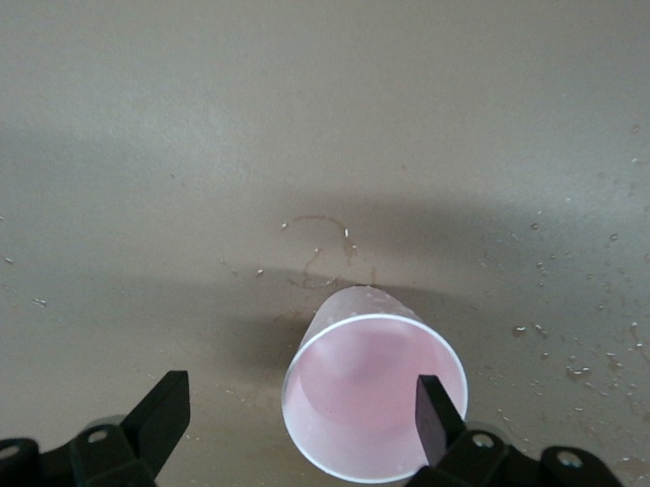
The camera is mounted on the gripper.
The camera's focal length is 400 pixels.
[request] gripper to the pink cup: go left or go right?
(A) right (B) left
[reply] (A) right
[request] How much more must the gripper move forward for its fingers to be level with the pink cup?
(A) 3.1 inches (B) 2.1 inches (C) 1.4 inches (D) 0.9 inches
[reply] (A) 3.1 inches
